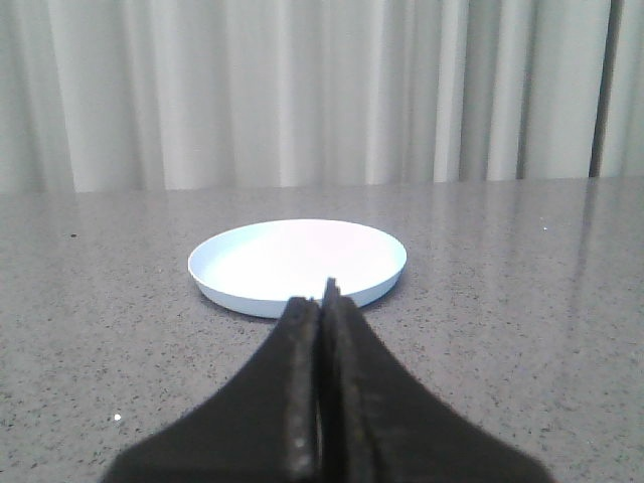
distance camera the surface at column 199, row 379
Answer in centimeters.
28.5 centimeters
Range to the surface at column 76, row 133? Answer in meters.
0.701 meters
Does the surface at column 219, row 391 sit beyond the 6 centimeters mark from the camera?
yep
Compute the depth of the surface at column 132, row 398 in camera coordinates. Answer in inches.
10.6 inches
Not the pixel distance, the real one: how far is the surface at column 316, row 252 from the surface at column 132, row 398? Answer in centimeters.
23.9 centimeters
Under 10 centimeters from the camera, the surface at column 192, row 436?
yep
